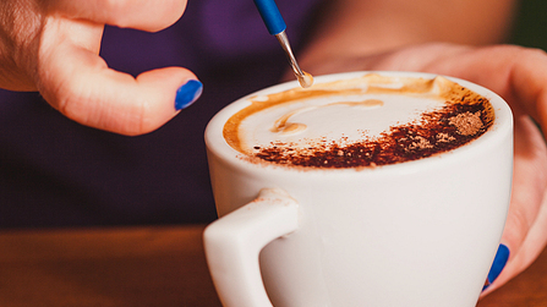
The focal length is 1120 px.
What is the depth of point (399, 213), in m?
0.332
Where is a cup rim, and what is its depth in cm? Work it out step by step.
Pixel: (320, 174)
Edges: (204, 140), (513, 120)
Apparent span = √((513 - 204)² + (140 - 120)²) = 310 px
Physical span ≈ 9.8 cm
Distance = focal length · physical span / apparent span = 1120 · 9.8 / 310 = 35.4 cm
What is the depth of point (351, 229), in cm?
33.2
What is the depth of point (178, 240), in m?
0.489
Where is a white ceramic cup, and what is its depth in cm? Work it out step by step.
Pixel: (359, 257)
Edges: (212, 277), (501, 235)
Apparent span = √((501 - 212)² + (277 - 235)²) = 292 px
Physical span ≈ 8.9 cm
Distance = focal length · physical span / apparent span = 1120 · 8.9 / 292 = 34.1 cm
